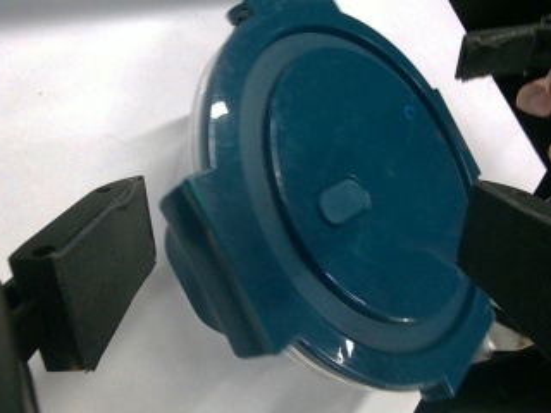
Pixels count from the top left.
Input: Pixel (281, 197) from the lid at (348, 198), distance in inches? A rough figure will do.
Output: Approximately 1 in.
Input: Which one is deeper in the image, pixel (202, 350) or the lid at (348, 198)?
Output: Pixel (202, 350) is deeper.
Input: So how far away from us is pixel (50, 138) in this picture in inches? A rough figure will do.
Output: It's 6 in away.
